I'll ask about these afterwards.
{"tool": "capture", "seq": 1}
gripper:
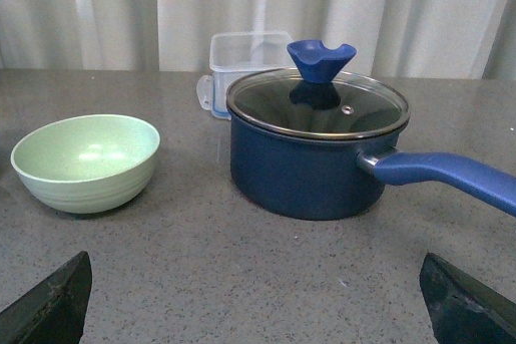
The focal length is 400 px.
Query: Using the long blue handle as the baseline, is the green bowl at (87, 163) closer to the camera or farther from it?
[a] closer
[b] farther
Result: [b]
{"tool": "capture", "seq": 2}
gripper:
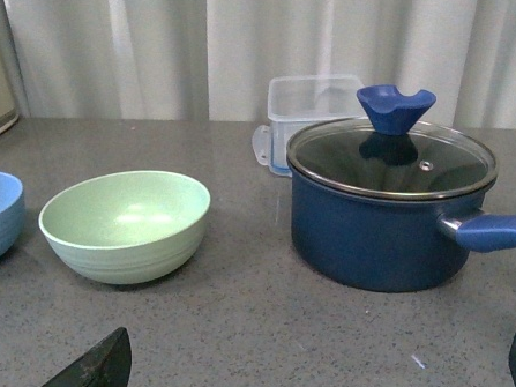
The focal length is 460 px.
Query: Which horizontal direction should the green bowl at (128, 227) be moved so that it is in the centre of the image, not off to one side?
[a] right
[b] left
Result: [a]
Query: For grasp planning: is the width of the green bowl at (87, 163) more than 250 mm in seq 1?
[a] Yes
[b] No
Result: [b]
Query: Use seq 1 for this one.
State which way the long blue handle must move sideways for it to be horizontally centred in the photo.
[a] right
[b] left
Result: [b]
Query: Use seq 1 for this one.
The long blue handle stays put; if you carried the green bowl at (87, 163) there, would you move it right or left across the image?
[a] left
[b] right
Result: [b]
